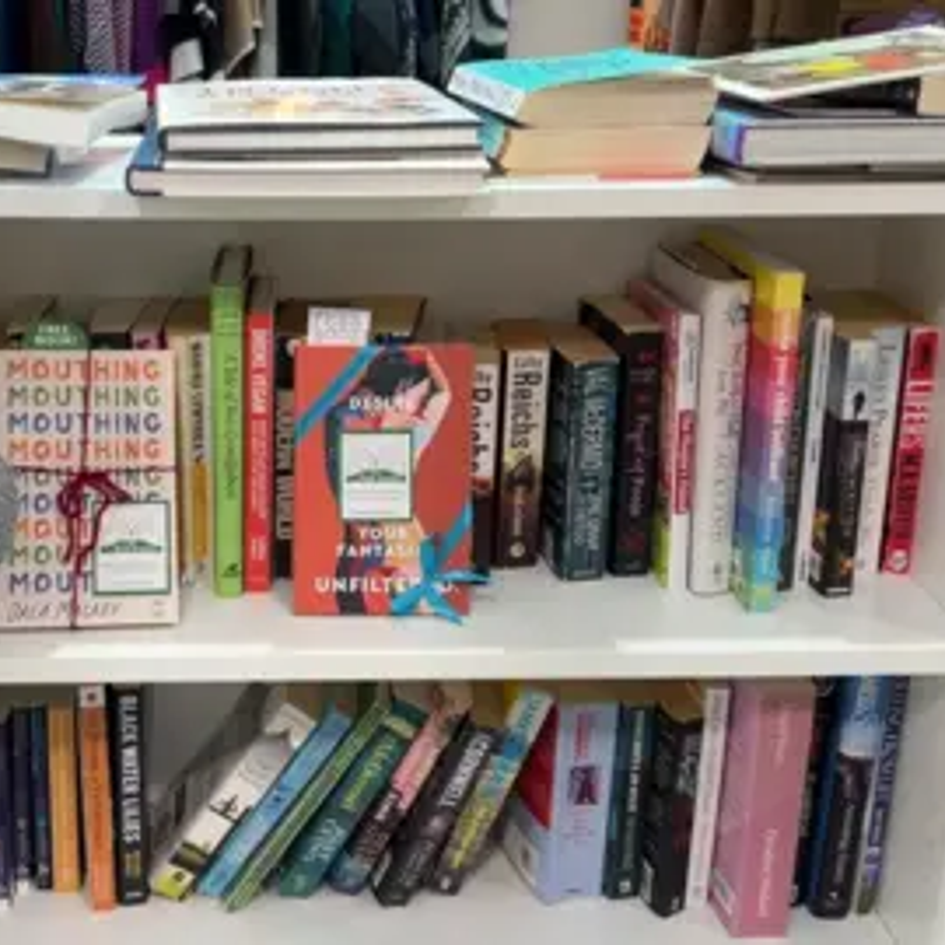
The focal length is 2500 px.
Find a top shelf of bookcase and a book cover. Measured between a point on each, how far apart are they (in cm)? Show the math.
Top shelf of bookcase: at (498, 201), depth ≈ 161.7 cm
Book cover: at (764, 418), depth ≈ 173.4 cm
Offset across the image ≈ 23.9 cm
Depth offset = 173.4 - 161.7 = 11.7 cm
Total distance = sqrt(offset across the image^2 + depth offset^2) = sqrt(23.9^2 + 11.7^2) = 26.6 cm
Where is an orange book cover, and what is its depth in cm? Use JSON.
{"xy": [383, 481], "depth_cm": 174.0}
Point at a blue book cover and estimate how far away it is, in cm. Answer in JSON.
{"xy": [274, 803], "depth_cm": 186.5}
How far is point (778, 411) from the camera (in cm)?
172.7
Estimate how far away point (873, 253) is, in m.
1.881
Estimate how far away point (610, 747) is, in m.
1.849
